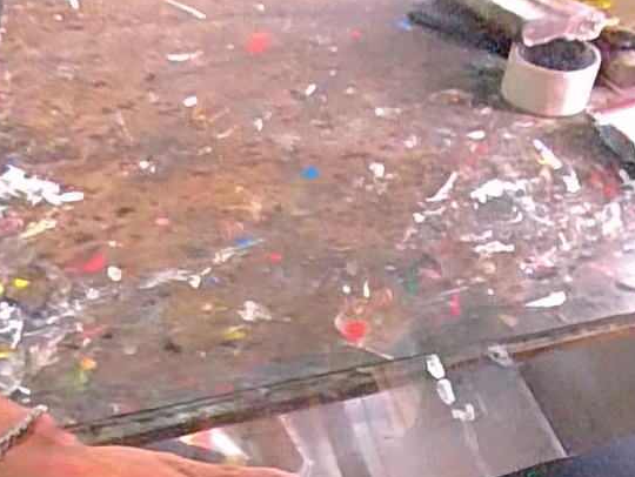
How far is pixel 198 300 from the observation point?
1.631 ft

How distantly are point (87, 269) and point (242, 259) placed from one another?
112mm

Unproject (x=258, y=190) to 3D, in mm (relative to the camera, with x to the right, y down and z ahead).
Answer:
(-49, -39, 584)

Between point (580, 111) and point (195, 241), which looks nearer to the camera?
point (195, 241)

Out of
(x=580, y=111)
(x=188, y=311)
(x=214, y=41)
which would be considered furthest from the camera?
(x=214, y=41)

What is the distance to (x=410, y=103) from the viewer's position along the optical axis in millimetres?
679

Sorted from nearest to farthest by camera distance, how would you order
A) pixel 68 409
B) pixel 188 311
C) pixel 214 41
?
pixel 68 409, pixel 188 311, pixel 214 41

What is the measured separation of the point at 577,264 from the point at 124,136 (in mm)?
399

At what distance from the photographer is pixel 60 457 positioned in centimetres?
36.6

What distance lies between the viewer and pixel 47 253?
518 mm

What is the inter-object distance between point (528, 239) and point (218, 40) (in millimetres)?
401

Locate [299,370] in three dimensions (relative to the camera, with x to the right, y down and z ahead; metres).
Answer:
(-0.012, 0.087, 0.461)

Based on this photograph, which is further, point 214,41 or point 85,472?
point 214,41

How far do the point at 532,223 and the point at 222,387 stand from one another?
0.286m

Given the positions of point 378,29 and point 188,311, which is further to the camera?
point 378,29

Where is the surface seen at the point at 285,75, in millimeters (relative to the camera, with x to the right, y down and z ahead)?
(-32, -162, 704)

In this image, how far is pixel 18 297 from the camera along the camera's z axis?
491 millimetres

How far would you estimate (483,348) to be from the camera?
1.578ft

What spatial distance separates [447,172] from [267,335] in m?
0.234

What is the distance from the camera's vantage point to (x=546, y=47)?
2.279 feet

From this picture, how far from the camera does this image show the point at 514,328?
0.487 metres

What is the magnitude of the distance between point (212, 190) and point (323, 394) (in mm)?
204

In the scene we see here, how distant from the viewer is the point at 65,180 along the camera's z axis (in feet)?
1.915
